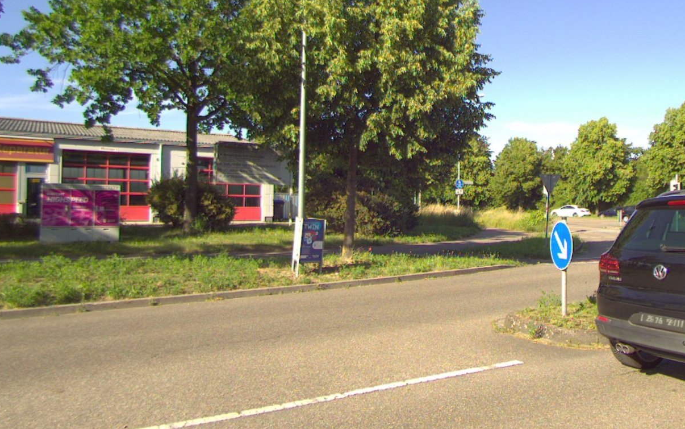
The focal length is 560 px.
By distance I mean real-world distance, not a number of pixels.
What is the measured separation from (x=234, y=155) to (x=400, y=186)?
7.14 meters

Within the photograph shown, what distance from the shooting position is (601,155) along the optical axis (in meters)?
63.6

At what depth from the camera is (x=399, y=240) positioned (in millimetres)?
21160

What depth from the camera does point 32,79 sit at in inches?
689

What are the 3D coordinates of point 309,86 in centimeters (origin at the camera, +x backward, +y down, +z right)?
(-1266, -277, -70)

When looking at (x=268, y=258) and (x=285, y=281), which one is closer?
(x=285, y=281)

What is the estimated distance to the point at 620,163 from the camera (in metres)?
66.6

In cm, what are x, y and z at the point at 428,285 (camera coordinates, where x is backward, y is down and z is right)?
(-1075, 132, 168)

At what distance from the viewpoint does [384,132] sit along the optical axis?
42.8 feet

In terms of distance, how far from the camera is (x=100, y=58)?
56.8 feet

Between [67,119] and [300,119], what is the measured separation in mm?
26607

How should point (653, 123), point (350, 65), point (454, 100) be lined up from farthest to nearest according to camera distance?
point (653, 123) > point (454, 100) > point (350, 65)

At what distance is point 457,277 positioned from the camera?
11860 mm

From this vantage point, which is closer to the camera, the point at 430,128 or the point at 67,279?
the point at 67,279

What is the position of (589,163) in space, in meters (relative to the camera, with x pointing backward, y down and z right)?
(-63.83, -5.86, 29.54)

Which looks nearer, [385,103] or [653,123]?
[385,103]

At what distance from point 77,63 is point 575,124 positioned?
2561 inches

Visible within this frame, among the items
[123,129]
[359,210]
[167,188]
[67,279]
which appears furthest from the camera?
[123,129]

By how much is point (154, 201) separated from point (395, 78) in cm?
1183

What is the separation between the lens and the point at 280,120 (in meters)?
12.6

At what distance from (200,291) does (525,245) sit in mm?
12750

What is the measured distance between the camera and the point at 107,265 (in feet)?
36.0

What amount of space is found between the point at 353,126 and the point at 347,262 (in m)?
3.24
